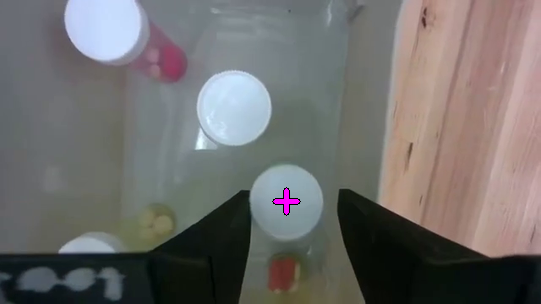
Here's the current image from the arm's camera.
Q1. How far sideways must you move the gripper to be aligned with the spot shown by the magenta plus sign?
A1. 5 mm left

